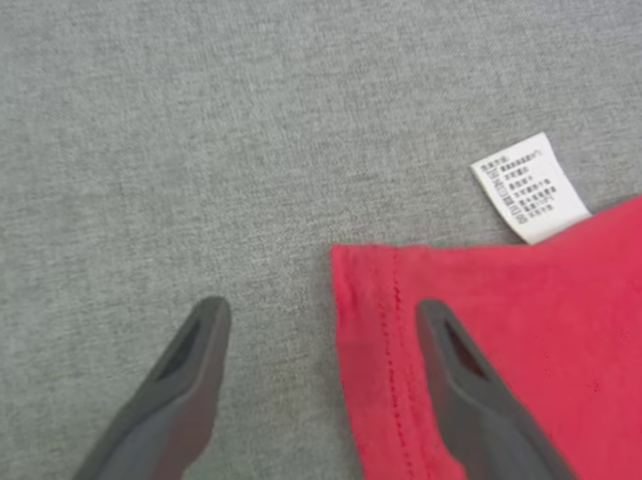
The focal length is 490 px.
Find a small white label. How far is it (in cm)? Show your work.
Pixel: (521, 176)
Edges: (507, 148), (553, 232)
Size in the image = √((553 − 507)² + (232 − 148)²) = 96 px
True size ≈ 2.8 cm
Depth = focal length × true size ÷ size in the image = 490 × 2.8 ÷ 96 = 14.3 cm
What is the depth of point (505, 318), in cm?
13.7
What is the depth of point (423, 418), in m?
0.126
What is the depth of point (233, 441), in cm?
12.3
